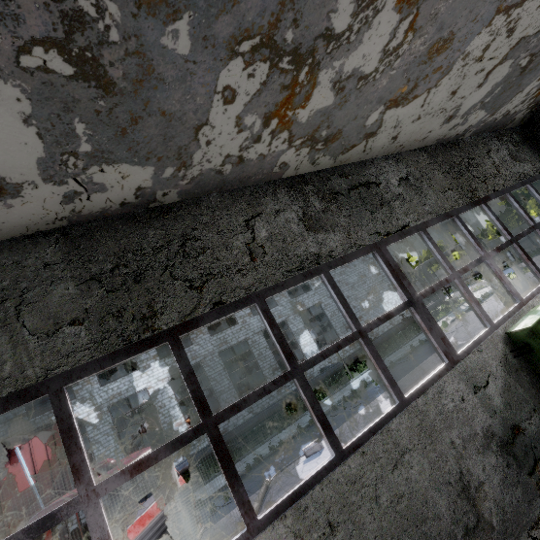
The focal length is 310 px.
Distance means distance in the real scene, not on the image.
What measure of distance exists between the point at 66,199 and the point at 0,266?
3.57ft

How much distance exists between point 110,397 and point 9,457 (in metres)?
15.6

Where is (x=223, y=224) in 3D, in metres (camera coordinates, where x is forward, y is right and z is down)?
(4.92, -0.73, -0.72)

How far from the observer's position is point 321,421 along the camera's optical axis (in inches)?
164

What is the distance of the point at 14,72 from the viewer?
7.70 ft

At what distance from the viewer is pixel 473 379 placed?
522 cm

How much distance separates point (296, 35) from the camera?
323 cm

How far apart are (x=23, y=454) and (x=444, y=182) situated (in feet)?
46.0

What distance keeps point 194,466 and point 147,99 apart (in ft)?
72.1

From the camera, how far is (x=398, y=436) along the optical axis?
4.37 m

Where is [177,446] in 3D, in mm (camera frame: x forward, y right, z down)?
(3527, -1039, 1974)

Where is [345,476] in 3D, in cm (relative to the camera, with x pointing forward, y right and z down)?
(393, 94, 258)

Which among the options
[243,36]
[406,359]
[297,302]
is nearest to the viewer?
[243,36]

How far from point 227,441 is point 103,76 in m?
22.3

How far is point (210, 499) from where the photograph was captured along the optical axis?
581 inches

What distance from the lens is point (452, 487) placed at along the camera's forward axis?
4.31 metres

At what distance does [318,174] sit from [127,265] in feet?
12.9

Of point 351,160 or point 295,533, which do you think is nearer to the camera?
point 295,533

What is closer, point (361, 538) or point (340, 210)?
point (361, 538)

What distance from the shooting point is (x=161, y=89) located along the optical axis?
3.05 m

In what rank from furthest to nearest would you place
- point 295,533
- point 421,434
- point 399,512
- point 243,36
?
point 421,434 > point 399,512 > point 295,533 > point 243,36

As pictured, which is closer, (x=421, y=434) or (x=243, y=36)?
(x=243, y=36)

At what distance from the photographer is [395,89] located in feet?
16.4
